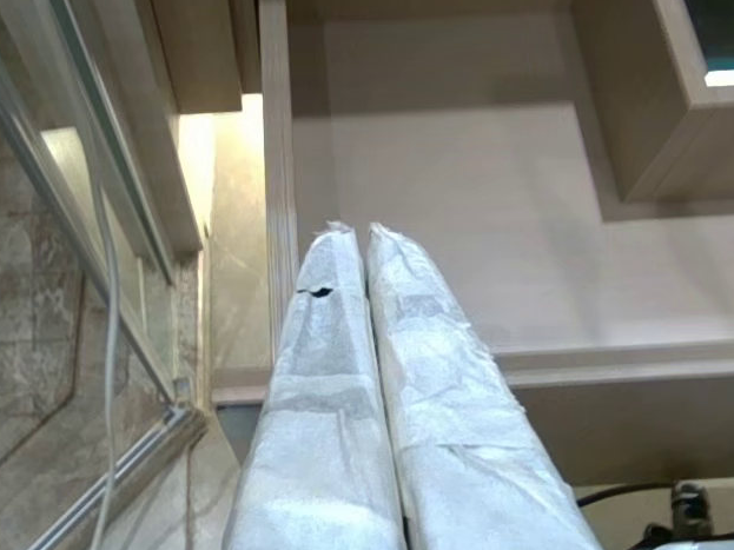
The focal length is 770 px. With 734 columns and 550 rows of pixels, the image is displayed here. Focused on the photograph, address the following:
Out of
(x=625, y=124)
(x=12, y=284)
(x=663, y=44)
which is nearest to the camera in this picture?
(x=663, y=44)

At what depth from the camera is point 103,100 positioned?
1.518 ft

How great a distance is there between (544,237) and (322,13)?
0.791ft

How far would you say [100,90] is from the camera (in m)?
0.447

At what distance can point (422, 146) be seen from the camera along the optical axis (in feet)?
1.813

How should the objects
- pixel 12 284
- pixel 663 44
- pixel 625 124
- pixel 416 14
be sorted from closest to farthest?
1. pixel 663 44
2. pixel 625 124
3. pixel 416 14
4. pixel 12 284

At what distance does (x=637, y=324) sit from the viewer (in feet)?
1.636

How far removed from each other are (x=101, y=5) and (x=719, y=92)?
36.2 cm

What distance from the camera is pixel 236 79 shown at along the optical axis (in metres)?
0.581

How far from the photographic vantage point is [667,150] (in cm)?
49.5

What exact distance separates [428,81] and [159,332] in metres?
0.308

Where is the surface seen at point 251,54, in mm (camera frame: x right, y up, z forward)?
(-87, 162, 564)

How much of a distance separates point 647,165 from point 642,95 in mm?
44

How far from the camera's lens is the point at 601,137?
1.839 feet

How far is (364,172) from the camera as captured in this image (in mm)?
539

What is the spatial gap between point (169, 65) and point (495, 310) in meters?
0.295

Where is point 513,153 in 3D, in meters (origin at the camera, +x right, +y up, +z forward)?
(0.100, 0.085, 0.555)

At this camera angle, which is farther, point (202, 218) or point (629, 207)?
point (202, 218)

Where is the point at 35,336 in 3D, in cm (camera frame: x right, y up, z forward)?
(-30.3, -5.6, 67.1)

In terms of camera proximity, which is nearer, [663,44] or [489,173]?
[663,44]

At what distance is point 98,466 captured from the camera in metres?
0.615

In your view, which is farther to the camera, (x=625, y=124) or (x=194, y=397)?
(x=194, y=397)

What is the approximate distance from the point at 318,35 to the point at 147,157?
6.34 inches
